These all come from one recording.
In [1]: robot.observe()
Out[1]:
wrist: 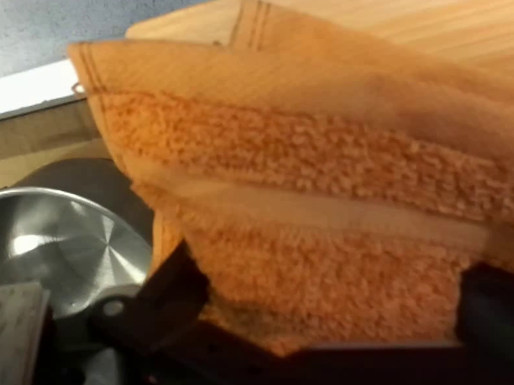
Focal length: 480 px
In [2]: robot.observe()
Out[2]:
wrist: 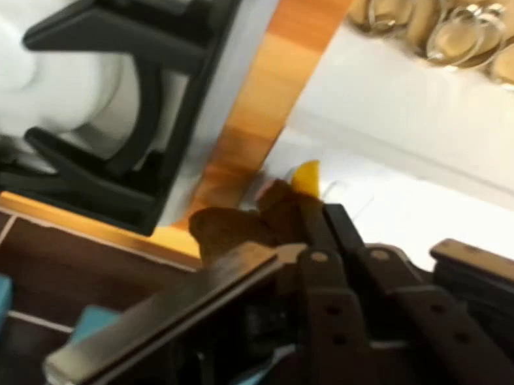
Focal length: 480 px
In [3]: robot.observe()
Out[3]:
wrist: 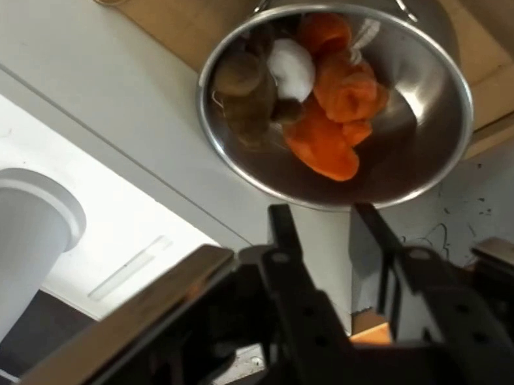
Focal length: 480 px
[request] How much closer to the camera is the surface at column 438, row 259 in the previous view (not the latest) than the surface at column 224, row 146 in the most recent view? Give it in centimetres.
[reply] 10.8
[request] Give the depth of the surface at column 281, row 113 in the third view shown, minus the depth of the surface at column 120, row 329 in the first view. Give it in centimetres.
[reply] 11.9
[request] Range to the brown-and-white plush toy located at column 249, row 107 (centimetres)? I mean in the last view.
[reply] 21.7
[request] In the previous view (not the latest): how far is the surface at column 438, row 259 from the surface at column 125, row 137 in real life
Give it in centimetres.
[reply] 10.7
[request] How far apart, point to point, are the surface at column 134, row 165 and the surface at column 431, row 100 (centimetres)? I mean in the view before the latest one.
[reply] 13.6
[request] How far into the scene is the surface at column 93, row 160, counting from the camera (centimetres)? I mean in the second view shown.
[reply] 17.0
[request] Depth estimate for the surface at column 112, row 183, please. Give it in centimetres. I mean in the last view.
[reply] 20.4
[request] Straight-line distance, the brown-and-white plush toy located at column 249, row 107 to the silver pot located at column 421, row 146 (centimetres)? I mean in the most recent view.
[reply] 8.3
